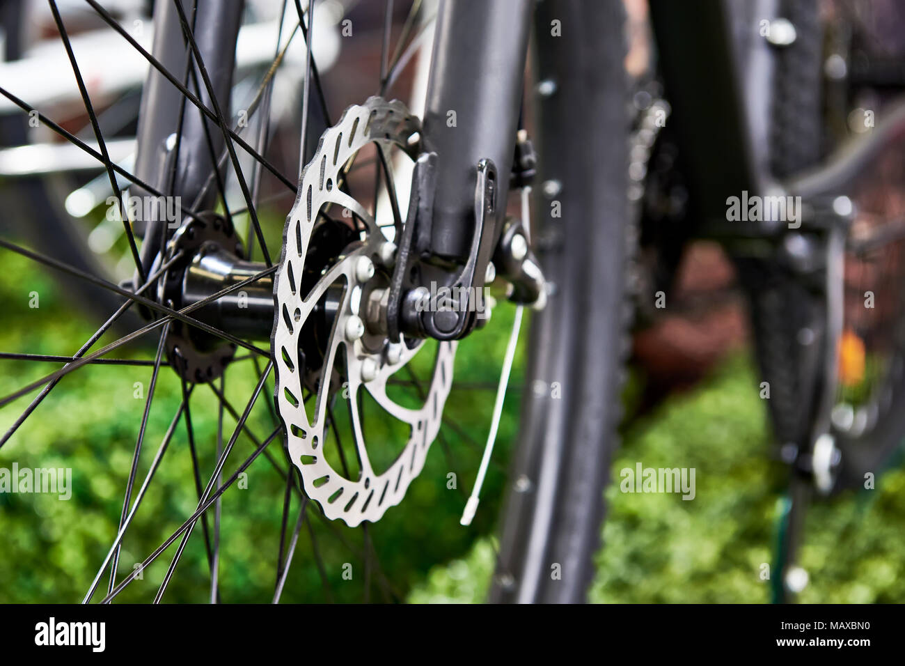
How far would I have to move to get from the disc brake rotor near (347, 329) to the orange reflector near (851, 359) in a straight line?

Roughly 84.1 centimetres

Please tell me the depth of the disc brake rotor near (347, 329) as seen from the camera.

Roughly 52.7 centimetres

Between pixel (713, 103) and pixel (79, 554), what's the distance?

Roughly 51.8 centimetres

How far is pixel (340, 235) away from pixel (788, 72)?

Roughly 48.9 centimetres

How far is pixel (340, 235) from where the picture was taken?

Roughly 54.7 centimetres

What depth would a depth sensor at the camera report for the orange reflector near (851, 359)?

Roughly 126.4 centimetres

